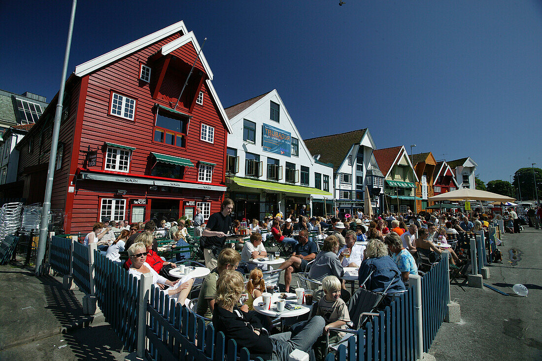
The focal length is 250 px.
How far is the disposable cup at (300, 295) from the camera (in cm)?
389.3
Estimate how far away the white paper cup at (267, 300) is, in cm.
357.6
